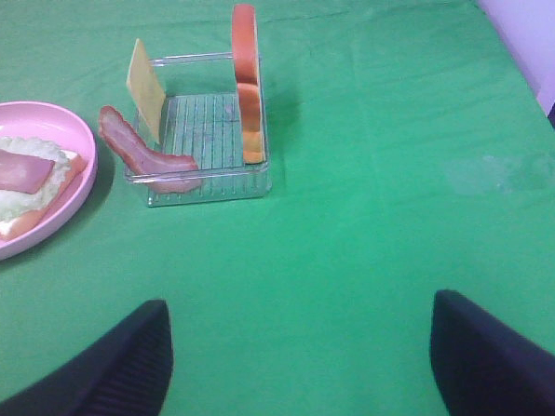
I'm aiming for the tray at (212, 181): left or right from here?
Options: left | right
left
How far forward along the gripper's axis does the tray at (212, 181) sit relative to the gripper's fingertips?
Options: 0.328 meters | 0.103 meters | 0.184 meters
0.328 meters
